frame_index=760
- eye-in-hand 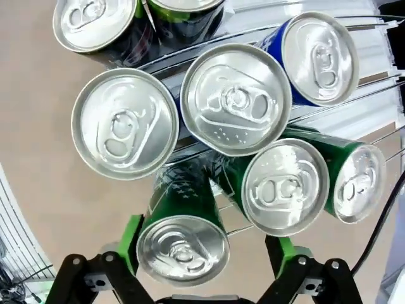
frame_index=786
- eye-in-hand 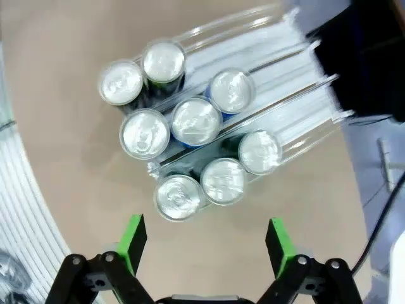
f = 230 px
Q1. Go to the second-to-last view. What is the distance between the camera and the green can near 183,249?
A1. Around 11.7 cm

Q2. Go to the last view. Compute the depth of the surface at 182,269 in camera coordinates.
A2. Around 38.6 cm

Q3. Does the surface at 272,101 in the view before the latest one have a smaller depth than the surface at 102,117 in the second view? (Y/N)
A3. Y

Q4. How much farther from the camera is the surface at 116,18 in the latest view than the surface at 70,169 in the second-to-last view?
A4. 10.2 cm

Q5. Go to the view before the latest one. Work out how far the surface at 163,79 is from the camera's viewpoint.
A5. Around 22.2 cm

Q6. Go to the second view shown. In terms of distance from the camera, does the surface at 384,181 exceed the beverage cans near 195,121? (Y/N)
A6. Y

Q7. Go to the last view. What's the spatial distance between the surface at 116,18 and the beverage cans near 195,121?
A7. Around 29.1 cm

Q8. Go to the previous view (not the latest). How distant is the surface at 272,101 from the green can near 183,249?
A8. Around 8.9 cm

